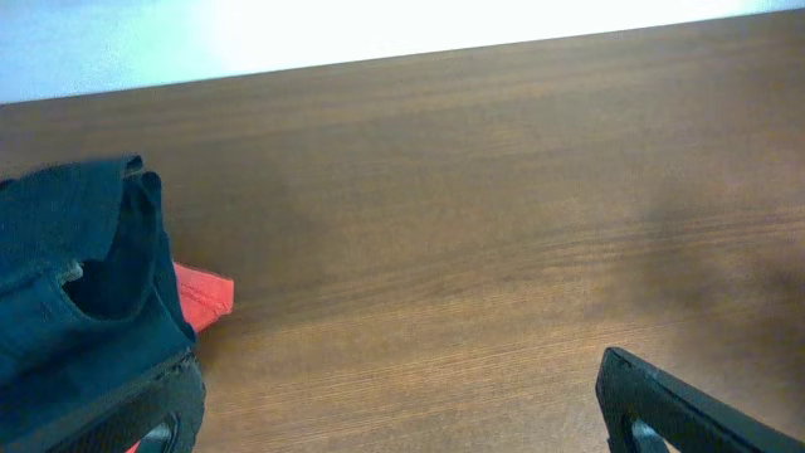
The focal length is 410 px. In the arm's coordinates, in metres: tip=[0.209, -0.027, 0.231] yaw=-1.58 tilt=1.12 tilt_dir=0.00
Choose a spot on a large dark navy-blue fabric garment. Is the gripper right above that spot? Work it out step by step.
Large dark navy-blue fabric garment: at (93, 326)
Spot straight below the gripper: below the picture
Offset right in the picture: about -0.158 m
Offset up in the picture: about 0.054 m
Picture right, in the arm's axes = (cos(yaw), sin(yaw)) = (cos(-1.58), sin(-1.58)) = (-0.009, -1.000)
Picture up, in the arm's axes = (-sin(yaw), cos(yaw)) = (1.000, -0.009)
Move = offset right * picture right + offset up * picture up = -0.158 * (-0.009, -1.000) + 0.054 * (1.000, -0.009) = (0.055, 0.158) m
New position = tip + move = (0.209, -0.027) + (0.055, 0.158) = (0.264, 0.131) m
Length of the move = sqrt(0.055^2 + 0.158^2) = 0.167 m
Lined up (within 0.02 m)? 0.167 >= 0.02, so no
